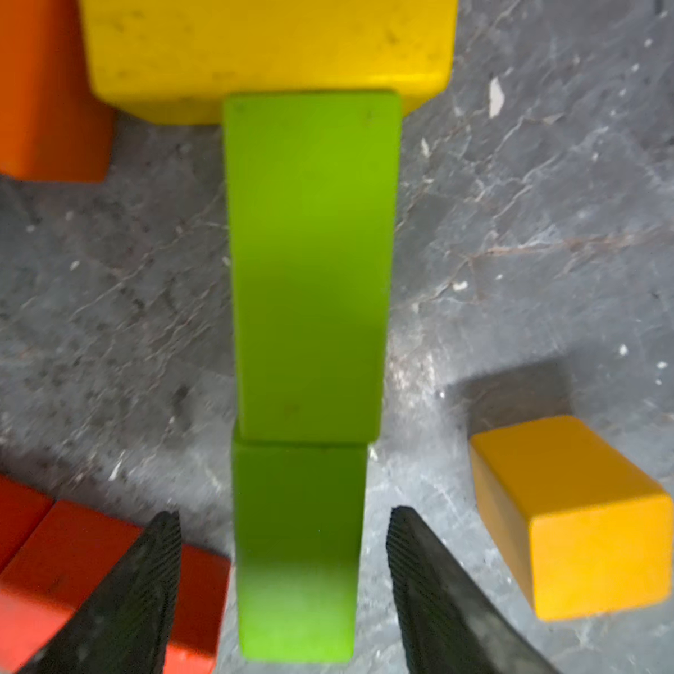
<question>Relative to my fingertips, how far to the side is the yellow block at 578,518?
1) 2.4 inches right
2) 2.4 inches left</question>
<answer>1)</answer>
